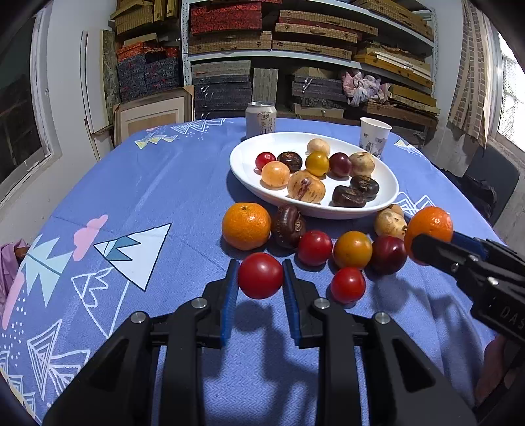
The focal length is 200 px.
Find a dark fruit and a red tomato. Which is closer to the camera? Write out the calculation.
Dark fruit: pixel (289, 225), depth ≈ 18.2 cm
Red tomato: pixel (260, 275), depth ≈ 10.6 cm
Compare the depths: 10.6 < 18.2
Closer: red tomato
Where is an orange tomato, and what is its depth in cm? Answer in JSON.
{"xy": [352, 250], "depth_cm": 16.0}
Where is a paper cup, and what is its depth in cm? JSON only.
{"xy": [374, 133], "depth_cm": 33.8}
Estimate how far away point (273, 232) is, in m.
0.184
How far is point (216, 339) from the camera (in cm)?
6.4
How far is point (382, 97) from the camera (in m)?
1.002
